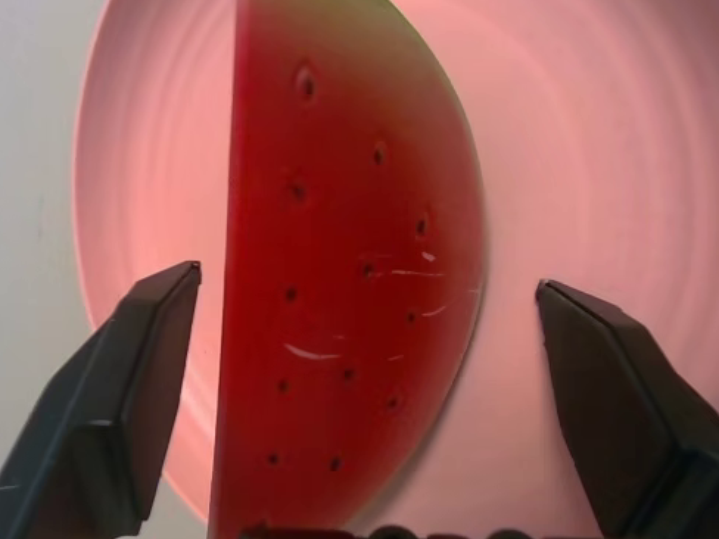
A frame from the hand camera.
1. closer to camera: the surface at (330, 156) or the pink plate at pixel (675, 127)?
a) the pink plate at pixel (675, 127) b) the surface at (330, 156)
b
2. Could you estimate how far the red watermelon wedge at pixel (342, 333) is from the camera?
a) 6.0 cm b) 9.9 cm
b
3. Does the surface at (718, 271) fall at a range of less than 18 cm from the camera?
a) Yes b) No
a
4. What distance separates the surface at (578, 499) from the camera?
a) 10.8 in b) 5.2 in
b
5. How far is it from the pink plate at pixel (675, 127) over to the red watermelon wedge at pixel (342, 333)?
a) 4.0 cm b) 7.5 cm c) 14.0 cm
b
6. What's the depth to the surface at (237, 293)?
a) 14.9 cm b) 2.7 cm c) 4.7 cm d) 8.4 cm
d
